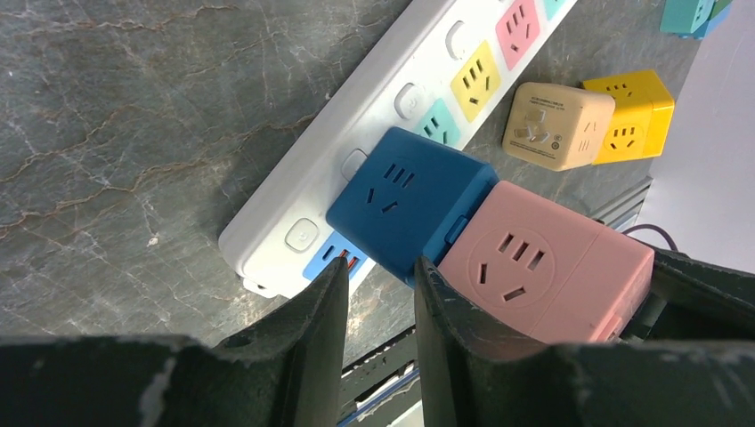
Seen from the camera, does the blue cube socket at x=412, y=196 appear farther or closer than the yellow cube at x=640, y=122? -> closer
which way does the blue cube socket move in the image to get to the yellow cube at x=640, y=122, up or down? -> up
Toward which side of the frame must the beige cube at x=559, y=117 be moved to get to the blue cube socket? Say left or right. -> left
